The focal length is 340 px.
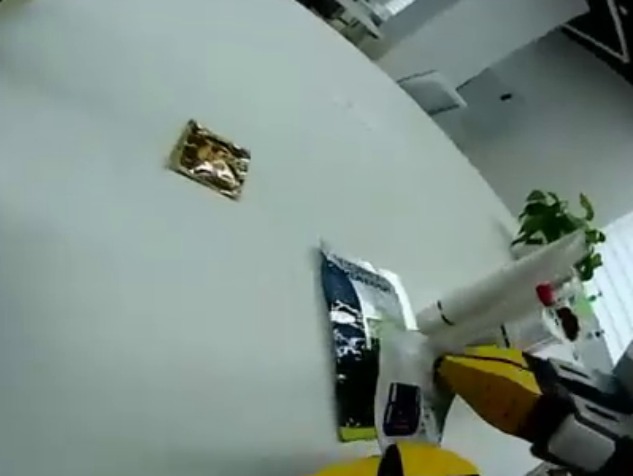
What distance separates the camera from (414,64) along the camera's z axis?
2.63 meters

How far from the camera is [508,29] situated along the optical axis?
2212 mm

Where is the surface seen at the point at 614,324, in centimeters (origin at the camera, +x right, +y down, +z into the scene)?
(205.6, 52.4, 158.9)

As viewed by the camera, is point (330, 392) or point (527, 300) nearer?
point (330, 392)

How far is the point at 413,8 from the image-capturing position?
2.50 metres

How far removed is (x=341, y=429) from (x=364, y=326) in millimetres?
89

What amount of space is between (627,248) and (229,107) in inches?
105.73

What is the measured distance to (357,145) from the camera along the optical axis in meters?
0.48

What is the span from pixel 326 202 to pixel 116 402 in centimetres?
25.8

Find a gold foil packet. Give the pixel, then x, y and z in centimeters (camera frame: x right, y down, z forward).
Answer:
(213, 157), at (-8.4, -6.6, 25.8)

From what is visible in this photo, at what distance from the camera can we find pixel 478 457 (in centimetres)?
26.5

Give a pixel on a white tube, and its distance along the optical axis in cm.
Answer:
(503, 286), 26.3 cm

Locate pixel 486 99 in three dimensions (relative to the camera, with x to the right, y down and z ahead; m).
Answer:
(1.722, -1.576, 3.069)

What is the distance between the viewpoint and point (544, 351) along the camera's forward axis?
0.70 metres

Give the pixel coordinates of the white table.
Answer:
(67,326)

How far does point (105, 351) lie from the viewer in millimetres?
132

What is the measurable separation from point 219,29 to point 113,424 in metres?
0.47

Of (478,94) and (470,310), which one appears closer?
(470,310)

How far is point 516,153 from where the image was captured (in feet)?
8.64

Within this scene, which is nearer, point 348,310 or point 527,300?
point 348,310

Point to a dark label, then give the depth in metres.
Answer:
(402, 397), 0.125 metres
